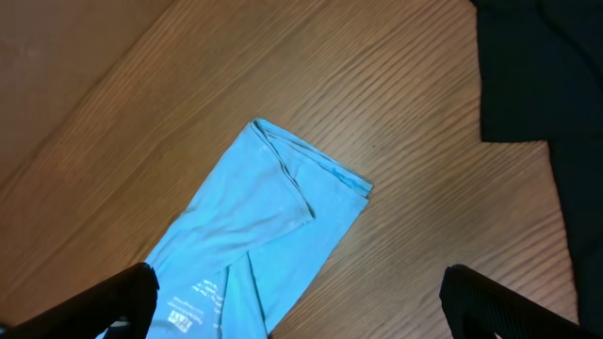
Operator: My camera shows the dark garment @ (539, 34); should I move up or down in this frame to point straight at it?
A: down
B: up
Robot: B: up
Operator: Is the dark garment @ (539, 34) left or right of the gripper, and by how much?
A: 26.1 cm to the left
B: 26.1 cm to the right
Robot: B: 26.1 cm to the right
Operator: How far forward is the dark garment @ (539, 34), measured from the fingertips along where the gripper points?
A: 42.6 cm
B: 29.2 cm
Robot: B: 29.2 cm
